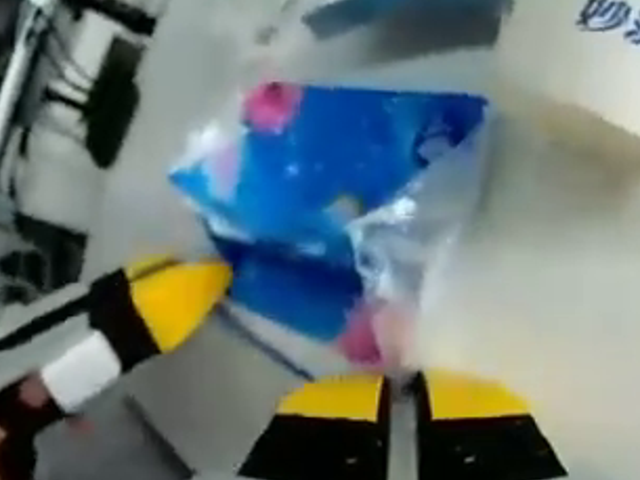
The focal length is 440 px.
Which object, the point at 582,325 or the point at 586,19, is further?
the point at 582,325

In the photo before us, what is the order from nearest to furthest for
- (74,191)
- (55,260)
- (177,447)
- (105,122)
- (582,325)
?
(582,325)
(177,447)
(105,122)
(74,191)
(55,260)

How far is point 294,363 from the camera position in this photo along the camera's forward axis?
0.166 metres

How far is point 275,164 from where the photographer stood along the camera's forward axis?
0.180 meters

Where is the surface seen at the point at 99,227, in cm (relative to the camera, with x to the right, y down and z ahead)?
(-22.9, -0.5, 42.2)

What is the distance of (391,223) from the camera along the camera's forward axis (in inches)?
4.78

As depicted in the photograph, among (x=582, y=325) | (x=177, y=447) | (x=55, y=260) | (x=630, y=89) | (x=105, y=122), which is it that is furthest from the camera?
(x=55, y=260)

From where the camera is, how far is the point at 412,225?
12.1 centimetres

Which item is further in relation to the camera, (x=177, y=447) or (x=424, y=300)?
(x=177, y=447)

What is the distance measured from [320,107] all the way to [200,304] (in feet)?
0.314

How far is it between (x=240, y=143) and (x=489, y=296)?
126mm

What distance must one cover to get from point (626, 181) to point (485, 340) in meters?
0.057

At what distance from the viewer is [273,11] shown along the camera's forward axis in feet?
0.680

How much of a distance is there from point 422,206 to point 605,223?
50 mm

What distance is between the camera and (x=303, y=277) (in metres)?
0.160

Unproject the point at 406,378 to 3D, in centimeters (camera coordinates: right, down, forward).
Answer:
(2.3, 4.0, 12.1)

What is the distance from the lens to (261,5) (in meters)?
0.202

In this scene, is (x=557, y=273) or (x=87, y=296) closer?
(x=557, y=273)

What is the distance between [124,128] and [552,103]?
0.432 meters

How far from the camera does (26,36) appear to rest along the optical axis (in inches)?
14.35

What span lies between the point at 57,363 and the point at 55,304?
4.8cm

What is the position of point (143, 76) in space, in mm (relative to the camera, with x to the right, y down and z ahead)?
(-196, -166, 431)

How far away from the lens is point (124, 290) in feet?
0.571
